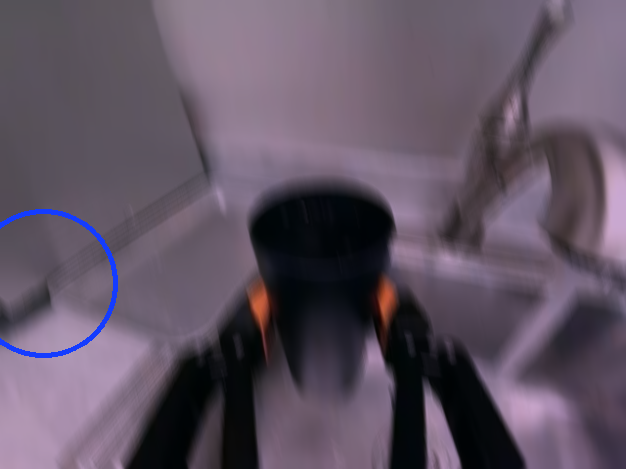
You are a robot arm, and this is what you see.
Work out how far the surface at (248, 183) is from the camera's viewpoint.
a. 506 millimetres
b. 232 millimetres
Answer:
a.
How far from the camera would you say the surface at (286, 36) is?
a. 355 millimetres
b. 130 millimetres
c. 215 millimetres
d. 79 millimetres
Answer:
a.
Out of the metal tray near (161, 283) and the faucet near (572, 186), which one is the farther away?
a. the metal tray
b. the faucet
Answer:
a.
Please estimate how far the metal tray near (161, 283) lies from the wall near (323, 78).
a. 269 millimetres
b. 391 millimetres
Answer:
b.
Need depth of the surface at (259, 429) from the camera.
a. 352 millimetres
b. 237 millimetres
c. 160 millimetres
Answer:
a.
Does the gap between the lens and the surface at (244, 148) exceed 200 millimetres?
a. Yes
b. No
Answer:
a.
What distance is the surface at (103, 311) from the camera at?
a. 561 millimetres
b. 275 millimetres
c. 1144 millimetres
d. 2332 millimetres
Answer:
b.
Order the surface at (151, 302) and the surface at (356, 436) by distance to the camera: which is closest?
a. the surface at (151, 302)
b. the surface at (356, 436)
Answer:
a.
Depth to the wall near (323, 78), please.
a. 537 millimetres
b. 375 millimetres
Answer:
b.
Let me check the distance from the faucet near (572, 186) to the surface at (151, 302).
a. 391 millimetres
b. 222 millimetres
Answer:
a.
